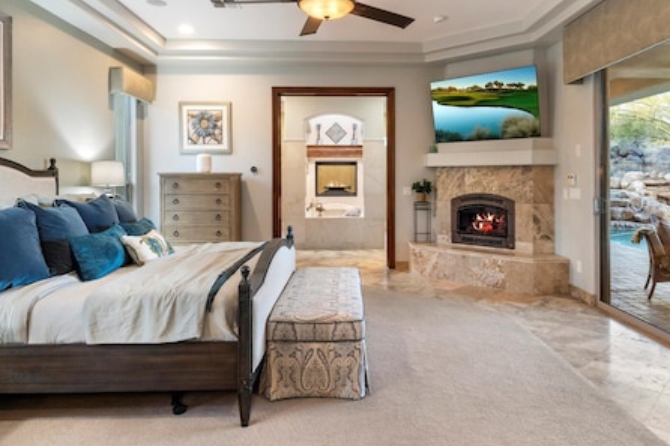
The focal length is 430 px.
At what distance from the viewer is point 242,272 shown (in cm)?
232

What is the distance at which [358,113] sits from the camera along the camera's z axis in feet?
26.6

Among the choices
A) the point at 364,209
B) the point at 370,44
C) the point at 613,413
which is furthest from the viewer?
the point at 364,209

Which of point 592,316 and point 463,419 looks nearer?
point 463,419

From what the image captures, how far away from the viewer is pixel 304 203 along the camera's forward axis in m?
8.48

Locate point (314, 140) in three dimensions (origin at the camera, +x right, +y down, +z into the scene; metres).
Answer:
(-0.40, -1.74, 8.94)

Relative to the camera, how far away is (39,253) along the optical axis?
2.77 meters

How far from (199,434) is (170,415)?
29 centimetres

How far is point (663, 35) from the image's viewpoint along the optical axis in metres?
2.84

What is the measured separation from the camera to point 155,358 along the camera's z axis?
7.79 feet

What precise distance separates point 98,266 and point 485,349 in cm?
275

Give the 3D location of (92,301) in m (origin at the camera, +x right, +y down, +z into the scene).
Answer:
(-1.25, 0.39, 2.37)

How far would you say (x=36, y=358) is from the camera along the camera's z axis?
2.39 m

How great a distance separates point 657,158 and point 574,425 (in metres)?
2.34

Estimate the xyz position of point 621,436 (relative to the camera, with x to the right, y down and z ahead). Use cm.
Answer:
(140, 103, 212)

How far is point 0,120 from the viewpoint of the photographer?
3.53 m

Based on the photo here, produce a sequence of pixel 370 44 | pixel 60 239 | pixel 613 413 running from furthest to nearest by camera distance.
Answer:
pixel 370 44 > pixel 60 239 > pixel 613 413

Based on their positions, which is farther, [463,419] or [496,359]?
[496,359]

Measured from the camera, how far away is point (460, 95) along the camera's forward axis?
17.4 feet

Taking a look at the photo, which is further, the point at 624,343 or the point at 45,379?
the point at 624,343

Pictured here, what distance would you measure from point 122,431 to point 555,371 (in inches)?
101

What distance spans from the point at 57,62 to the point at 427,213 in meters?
4.56

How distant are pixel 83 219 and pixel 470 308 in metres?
3.44
